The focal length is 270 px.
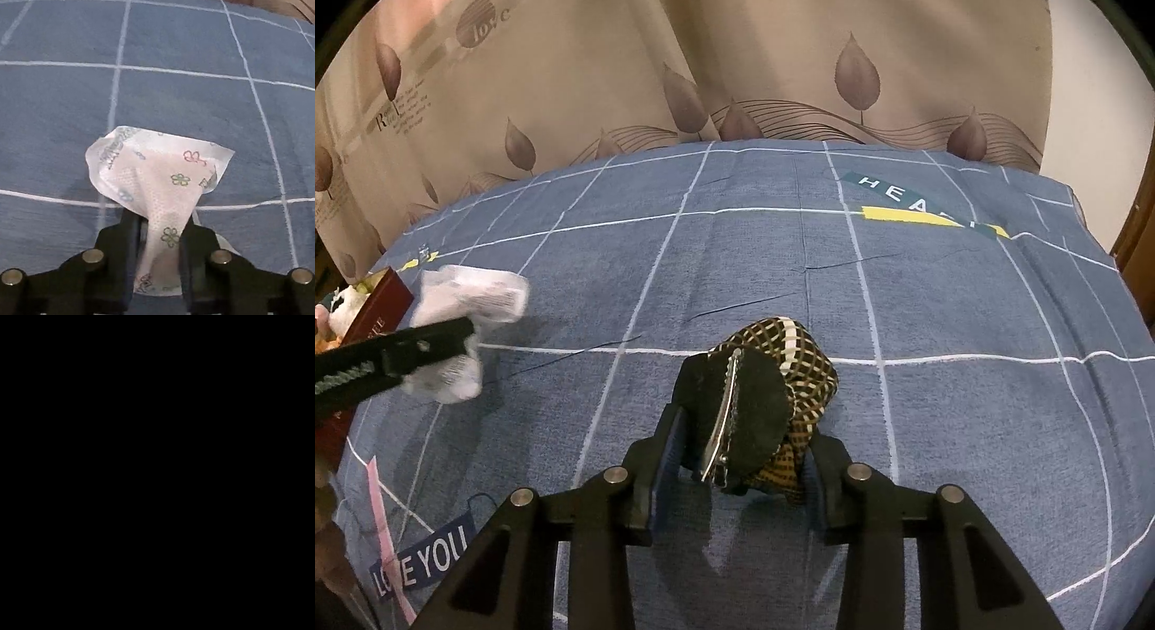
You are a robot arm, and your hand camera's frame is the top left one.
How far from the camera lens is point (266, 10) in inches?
12.89

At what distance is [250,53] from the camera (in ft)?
0.83

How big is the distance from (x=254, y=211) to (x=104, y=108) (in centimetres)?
13.0

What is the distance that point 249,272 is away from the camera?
7.4 cm

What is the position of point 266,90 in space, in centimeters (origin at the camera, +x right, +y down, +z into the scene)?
(10.2, -6.0, 22.8)

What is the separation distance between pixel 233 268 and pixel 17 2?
0.35 meters

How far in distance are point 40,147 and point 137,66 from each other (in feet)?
0.36

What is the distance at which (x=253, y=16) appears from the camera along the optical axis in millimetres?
297

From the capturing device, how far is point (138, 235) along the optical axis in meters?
0.10

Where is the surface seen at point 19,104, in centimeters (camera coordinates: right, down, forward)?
(-10.7, -3.9, 18.3)

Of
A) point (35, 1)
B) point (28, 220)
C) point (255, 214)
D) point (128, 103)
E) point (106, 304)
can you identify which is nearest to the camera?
point (106, 304)

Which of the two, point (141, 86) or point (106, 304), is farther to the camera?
point (141, 86)

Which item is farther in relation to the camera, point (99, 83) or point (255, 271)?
point (99, 83)

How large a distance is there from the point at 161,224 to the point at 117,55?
17.5 cm

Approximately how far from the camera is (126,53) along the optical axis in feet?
0.75

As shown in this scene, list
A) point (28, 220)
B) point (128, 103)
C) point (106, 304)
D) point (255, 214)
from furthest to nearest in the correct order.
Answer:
point (128, 103)
point (255, 214)
point (28, 220)
point (106, 304)

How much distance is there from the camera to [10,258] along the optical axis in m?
0.13

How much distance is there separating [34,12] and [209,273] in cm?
30.5

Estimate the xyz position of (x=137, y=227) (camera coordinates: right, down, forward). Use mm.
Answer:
(-8, 27, 100)

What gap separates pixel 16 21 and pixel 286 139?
0.972ft

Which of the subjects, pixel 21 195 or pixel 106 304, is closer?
pixel 106 304

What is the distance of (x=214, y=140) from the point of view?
0.627 feet

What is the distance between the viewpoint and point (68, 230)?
144mm
